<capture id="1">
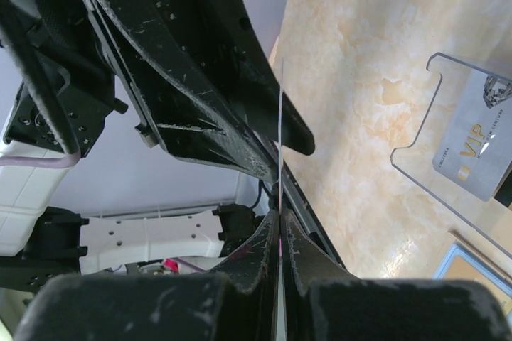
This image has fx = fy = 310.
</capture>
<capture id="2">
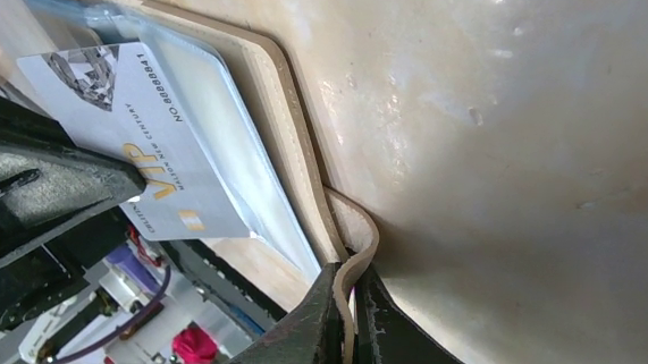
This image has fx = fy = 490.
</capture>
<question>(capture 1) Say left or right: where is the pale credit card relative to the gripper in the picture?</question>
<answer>right</answer>
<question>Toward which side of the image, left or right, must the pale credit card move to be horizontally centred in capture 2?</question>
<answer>right</answer>
